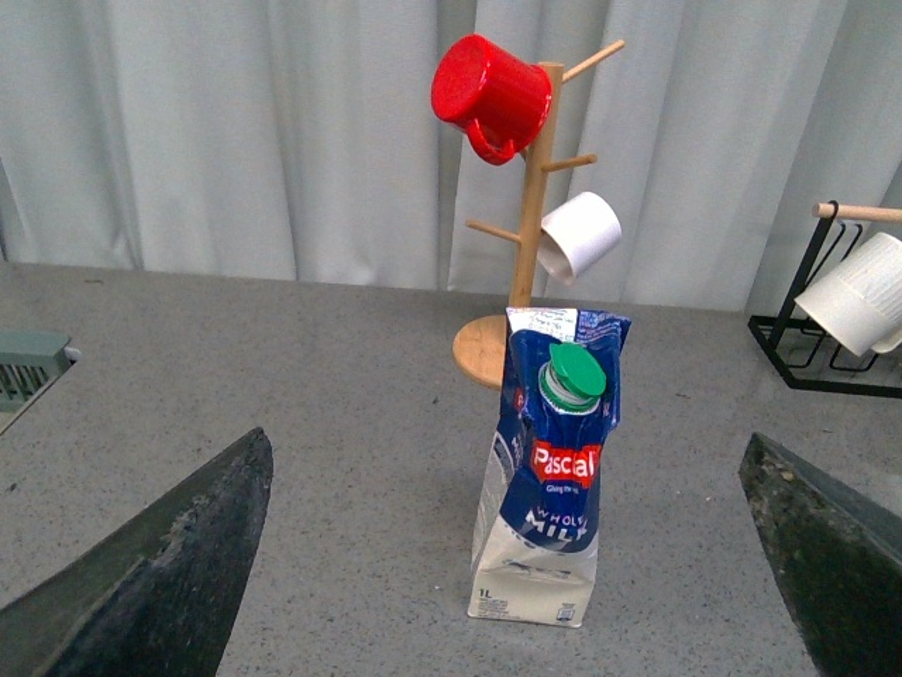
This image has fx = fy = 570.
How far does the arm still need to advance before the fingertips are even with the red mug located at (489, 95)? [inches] about 14.5 inches
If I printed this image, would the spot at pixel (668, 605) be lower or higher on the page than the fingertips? lower
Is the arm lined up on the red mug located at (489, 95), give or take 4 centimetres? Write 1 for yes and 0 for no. 1
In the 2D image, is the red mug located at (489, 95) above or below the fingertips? above
